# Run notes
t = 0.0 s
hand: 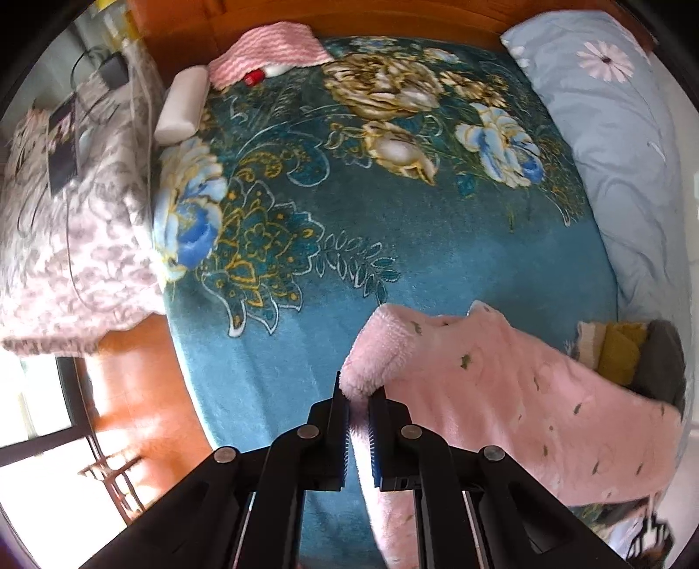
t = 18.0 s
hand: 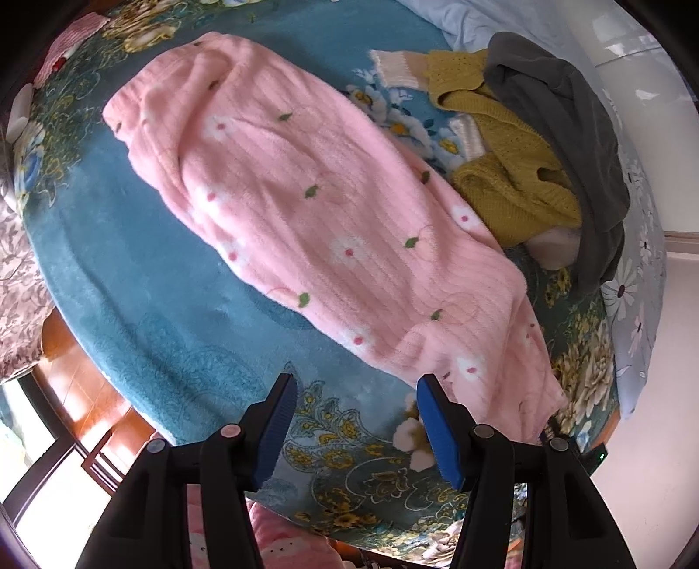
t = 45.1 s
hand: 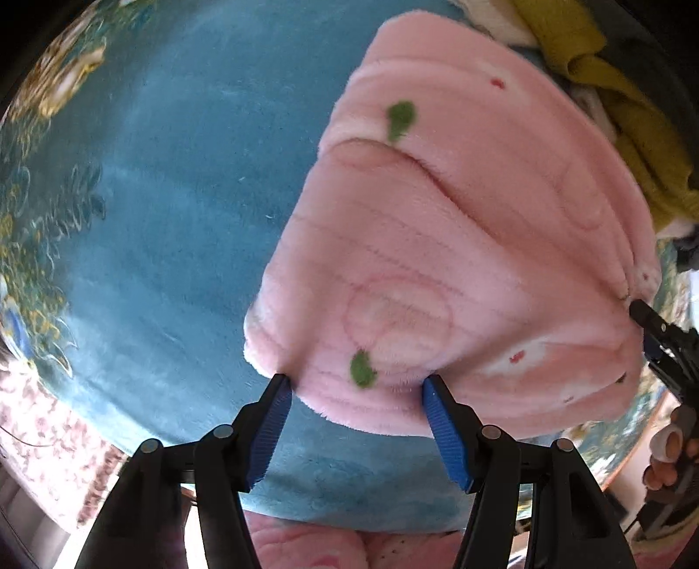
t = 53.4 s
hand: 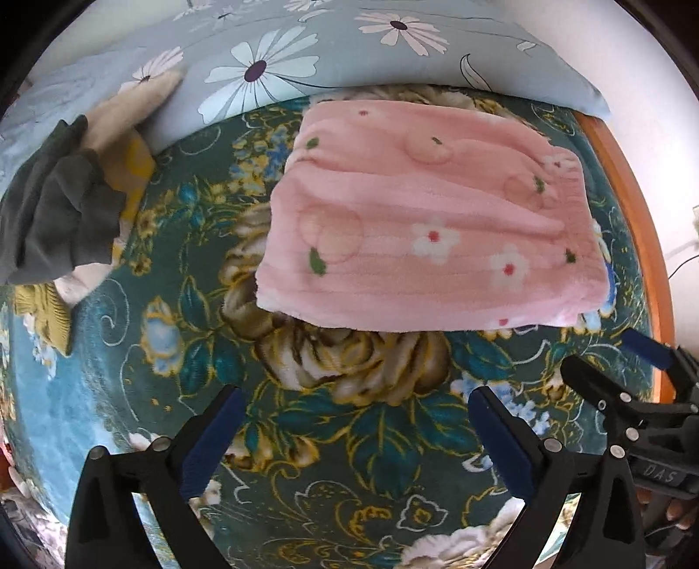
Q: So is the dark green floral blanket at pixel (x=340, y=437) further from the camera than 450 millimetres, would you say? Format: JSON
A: {"estimate": false}
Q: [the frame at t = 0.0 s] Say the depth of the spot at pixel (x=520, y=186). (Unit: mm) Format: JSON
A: {"estimate_mm": 348}
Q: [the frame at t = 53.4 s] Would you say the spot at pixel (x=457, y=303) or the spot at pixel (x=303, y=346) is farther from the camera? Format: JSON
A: {"estimate": "spot at pixel (x=303, y=346)"}
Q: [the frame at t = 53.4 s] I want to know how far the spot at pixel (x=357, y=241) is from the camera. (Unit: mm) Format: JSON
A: {"estimate_mm": 154}
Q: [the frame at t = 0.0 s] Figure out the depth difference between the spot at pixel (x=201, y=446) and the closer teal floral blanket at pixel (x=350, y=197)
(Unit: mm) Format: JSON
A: {"estimate_mm": 363}
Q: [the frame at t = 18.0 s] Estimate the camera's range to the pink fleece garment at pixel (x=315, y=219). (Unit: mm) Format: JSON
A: {"estimate_mm": 231}
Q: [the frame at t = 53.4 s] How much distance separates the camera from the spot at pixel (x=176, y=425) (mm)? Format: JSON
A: {"estimate_mm": 220}
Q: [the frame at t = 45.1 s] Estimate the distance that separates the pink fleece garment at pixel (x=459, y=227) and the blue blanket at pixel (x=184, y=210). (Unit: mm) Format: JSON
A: {"estimate_mm": 153}
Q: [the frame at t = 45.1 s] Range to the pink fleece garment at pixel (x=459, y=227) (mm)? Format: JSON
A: {"estimate_mm": 102}
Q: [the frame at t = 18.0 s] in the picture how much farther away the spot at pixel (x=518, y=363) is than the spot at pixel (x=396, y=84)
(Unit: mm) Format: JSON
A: {"estimate_mm": 57}
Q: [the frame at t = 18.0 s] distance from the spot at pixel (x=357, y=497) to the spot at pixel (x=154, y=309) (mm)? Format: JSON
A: {"estimate_mm": 362}
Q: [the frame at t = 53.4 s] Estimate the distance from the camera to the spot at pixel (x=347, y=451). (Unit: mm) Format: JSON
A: {"estimate_mm": 218}
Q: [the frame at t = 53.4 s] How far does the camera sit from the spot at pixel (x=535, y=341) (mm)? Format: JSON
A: {"estimate_mm": 231}
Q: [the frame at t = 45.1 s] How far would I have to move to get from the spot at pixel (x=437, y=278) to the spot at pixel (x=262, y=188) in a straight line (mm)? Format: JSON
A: {"estimate_mm": 108}
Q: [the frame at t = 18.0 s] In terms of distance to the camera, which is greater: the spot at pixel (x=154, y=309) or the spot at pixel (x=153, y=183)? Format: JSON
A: {"estimate": "spot at pixel (x=154, y=309)"}
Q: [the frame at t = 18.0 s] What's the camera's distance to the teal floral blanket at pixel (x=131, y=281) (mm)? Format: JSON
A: {"estimate_mm": 224}
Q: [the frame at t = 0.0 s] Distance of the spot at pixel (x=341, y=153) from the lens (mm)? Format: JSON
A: {"estimate_mm": 315}
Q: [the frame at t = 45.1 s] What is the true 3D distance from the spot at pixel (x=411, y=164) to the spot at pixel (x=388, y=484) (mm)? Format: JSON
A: {"estimate_mm": 260}
